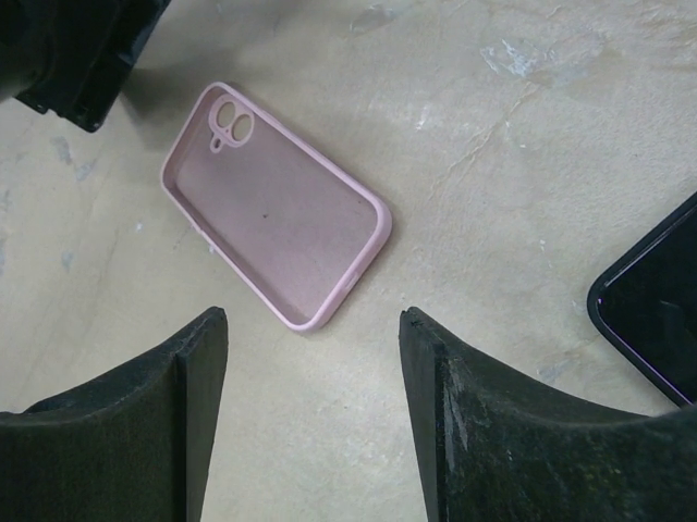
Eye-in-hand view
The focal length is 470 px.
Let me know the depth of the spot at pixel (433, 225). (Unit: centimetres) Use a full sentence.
The spot at pixel (433, 225) appears at a camera distance of 21.2 centimetres.
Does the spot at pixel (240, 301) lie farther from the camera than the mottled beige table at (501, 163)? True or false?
True.
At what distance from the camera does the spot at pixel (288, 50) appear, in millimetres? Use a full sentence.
Relative to the camera, the spot at pixel (288, 50) sits at a depth of 266 millimetres.
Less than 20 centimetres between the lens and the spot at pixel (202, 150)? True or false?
False.
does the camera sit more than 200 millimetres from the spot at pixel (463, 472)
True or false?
False.
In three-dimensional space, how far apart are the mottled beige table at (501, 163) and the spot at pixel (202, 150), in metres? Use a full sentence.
The direct distance between the mottled beige table at (501, 163) and the spot at pixel (202, 150) works out to 0.179 metres.
